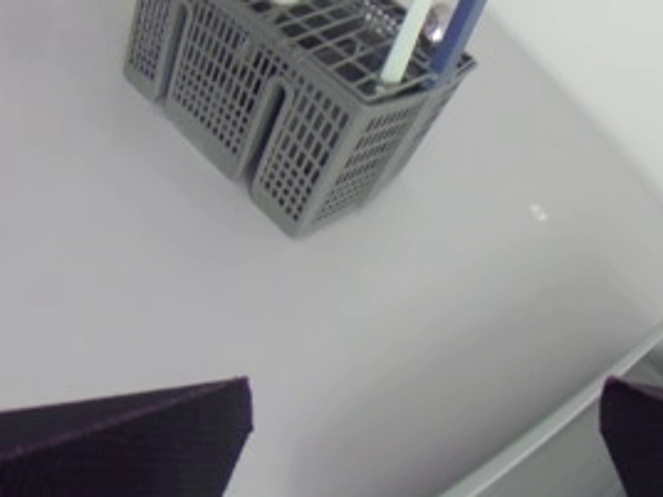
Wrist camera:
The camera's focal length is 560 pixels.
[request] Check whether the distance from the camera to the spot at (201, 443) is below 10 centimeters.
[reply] yes
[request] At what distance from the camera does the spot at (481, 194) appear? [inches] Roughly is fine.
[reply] 19 inches
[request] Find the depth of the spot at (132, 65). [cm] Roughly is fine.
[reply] 41 centimeters
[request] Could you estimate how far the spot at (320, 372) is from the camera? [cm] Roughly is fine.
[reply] 32 centimeters
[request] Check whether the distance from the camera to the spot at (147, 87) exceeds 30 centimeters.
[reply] yes
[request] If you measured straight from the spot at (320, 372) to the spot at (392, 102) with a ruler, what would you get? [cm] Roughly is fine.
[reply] 16 centimeters
